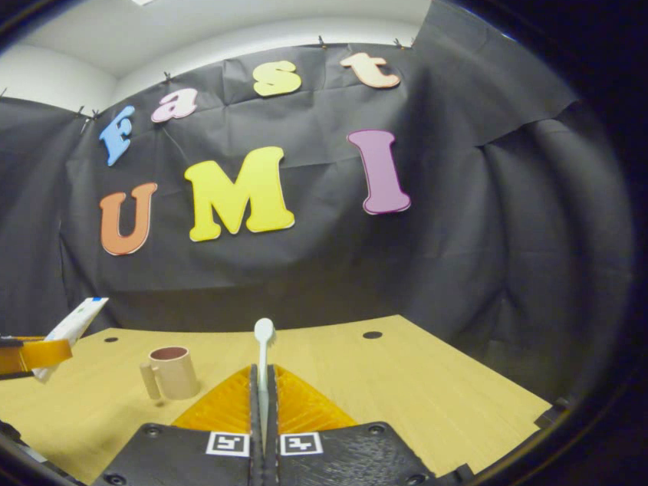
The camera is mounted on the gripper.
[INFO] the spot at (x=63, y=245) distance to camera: 67.4 cm
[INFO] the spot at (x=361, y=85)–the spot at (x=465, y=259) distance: 79.2 cm
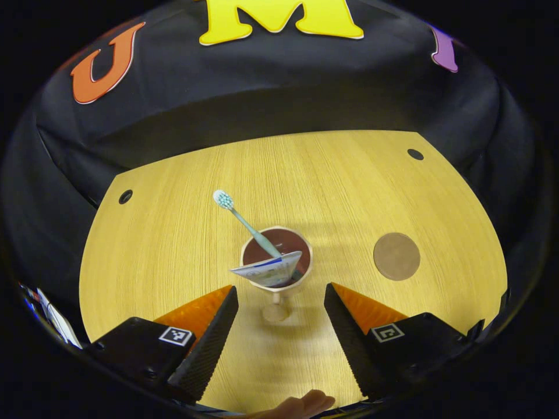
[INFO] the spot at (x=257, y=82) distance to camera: 30.3 cm
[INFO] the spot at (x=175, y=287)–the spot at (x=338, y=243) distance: 27.7 cm
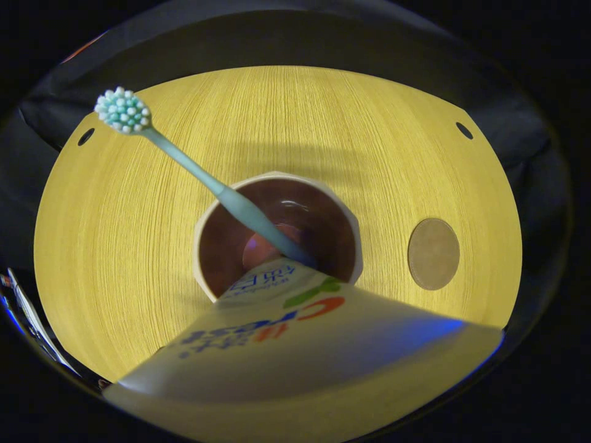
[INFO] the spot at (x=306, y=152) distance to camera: 25.7 cm
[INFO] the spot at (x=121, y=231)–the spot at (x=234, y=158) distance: 21.3 cm
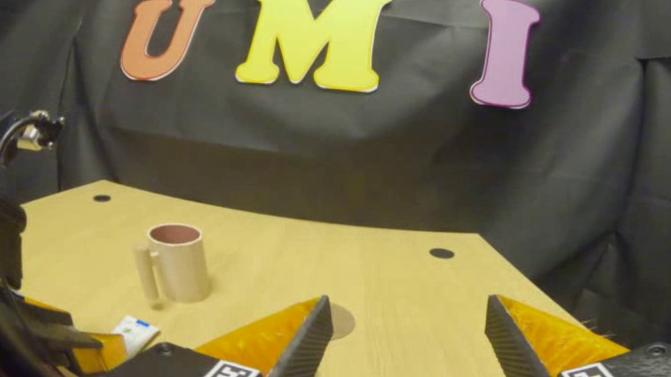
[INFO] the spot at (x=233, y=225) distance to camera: 69.0 cm
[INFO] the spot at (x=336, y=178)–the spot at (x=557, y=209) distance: 55.3 cm
